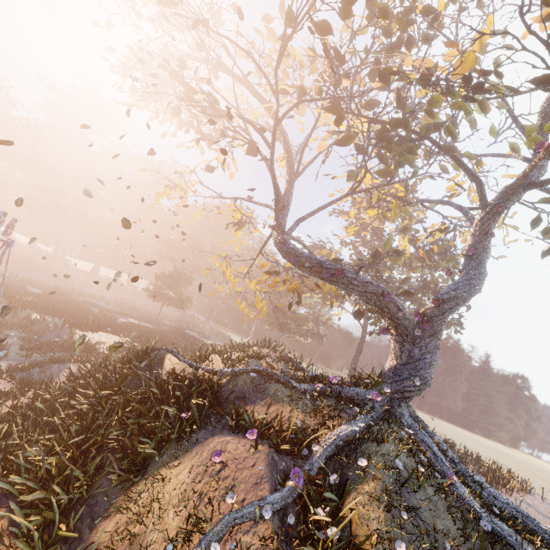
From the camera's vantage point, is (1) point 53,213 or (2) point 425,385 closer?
(2) point 425,385

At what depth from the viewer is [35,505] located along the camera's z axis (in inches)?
262

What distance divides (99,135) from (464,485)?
79.9 meters

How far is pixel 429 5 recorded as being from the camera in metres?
12.3

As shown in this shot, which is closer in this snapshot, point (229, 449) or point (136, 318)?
point (229, 449)

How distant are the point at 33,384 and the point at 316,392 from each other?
13.0 metres

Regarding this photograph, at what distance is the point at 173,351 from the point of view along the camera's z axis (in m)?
11.2

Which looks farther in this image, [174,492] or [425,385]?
[425,385]

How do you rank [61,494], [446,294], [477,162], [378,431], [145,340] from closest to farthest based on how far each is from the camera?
[61,494] < [378,431] < [446,294] < [477,162] < [145,340]

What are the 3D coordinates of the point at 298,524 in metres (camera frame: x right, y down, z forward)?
(0.56, 5.91, 6.51)

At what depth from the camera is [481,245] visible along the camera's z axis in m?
12.2

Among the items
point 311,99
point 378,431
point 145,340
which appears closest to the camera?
point 378,431

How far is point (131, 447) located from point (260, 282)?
57.1 feet

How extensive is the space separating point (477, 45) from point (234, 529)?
22.4 metres

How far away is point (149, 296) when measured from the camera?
135ft

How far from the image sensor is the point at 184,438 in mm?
8258

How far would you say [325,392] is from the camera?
37.4ft

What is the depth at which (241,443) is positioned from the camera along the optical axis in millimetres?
7758

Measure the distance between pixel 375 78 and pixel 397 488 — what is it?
18.4 metres

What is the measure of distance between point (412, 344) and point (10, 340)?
2424cm

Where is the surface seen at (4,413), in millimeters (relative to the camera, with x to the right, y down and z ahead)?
(-9575, 4917, 9742)

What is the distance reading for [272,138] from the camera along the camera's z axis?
11.8 m

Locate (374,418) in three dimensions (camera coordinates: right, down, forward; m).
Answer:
(3.67, 5.32, 10.16)
